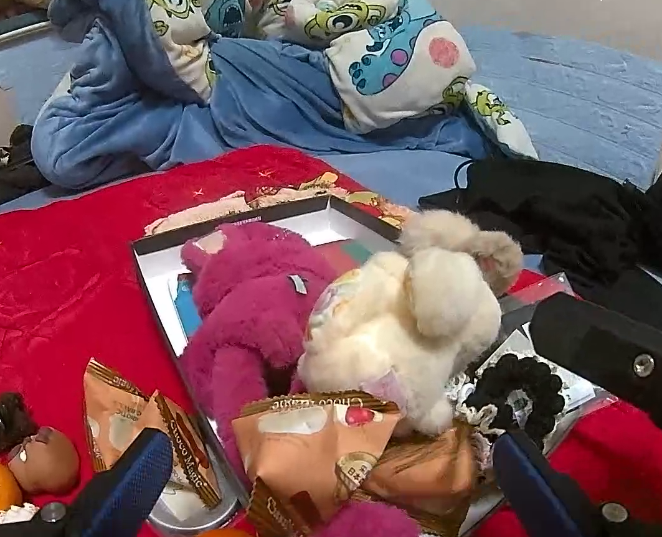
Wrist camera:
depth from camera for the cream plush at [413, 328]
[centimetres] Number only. 12.4
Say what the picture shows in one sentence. The picture shows a gripper's view of plush toys, wrapped snacks and a black scrunchie gathered on a red cloth, with a blue patterned blanket behind them.
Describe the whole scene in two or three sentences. A magenta plush toy and a cream plush toy lie in and over a shallow box on a red cloth, with orange-brown snack packets in front and a black scrunchie to the right. Behind them are a bunched blue blanket with a cartoon-print side and some black fabric. Dark gripper parts show at the lower and right edges of the picture.
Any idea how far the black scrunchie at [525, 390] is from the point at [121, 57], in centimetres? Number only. 82.6
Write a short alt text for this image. Two plush toys and several snack packets in and around a shallow box on a red cloth.
